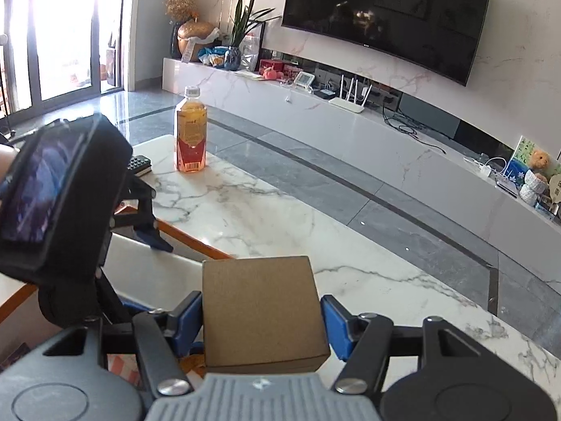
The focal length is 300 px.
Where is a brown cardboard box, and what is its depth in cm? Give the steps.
Position in the image: (261, 311)
Opposite edges: (203, 318), (321, 313)
Span in the image = sqrt((321 - 203)^2 + (318 - 313)^2) = 118 px
Physical span ≈ 4.9 cm
Depth = focal length * physical span / span in the image = 300 * 4.9 / 118 = 12.5 cm
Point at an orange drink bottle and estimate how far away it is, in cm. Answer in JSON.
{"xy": [189, 135], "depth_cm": 58.7}
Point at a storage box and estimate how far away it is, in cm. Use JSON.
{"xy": [196, 244], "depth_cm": 32.9}
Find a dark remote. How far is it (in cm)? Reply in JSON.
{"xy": [139, 166], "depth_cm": 59.7}
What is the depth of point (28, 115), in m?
2.26
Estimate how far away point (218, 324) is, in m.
0.12
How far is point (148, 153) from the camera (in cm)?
68.3
